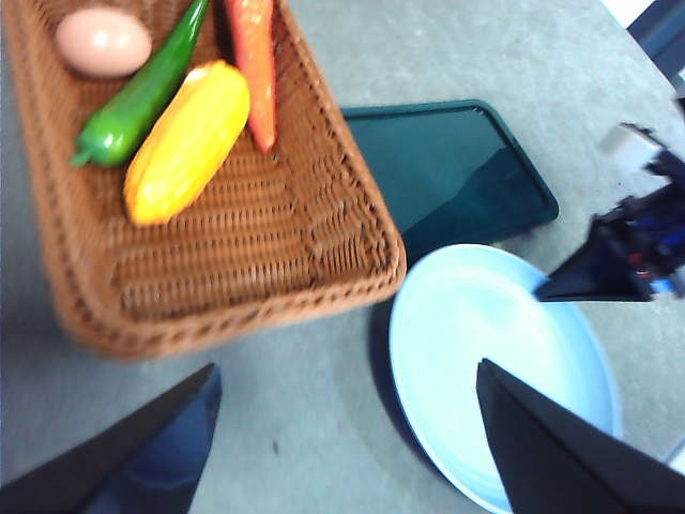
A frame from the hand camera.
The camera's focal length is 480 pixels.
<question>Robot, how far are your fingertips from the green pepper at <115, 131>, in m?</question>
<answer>Approx. 0.246 m.</answer>
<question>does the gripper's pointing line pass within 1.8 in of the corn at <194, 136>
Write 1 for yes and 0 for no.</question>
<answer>0</answer>
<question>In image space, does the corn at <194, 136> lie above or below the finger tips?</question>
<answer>Above.</answer>
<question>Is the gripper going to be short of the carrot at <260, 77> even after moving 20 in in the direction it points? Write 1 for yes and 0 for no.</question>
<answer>0</answer>
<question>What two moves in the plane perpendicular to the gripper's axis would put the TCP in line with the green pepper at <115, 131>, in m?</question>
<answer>Left by 0.143 m and up by 0.039 m.</answer>
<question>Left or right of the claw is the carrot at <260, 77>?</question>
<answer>Left.</answer>
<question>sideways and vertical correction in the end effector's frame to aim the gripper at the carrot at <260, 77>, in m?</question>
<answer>Left by 0.068 m and up by 0.070 m.</answer>
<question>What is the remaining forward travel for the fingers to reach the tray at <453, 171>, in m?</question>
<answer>Approx. 0.378 m.</answer>
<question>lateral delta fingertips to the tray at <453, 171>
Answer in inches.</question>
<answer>Right by 4.0 in.</answer>
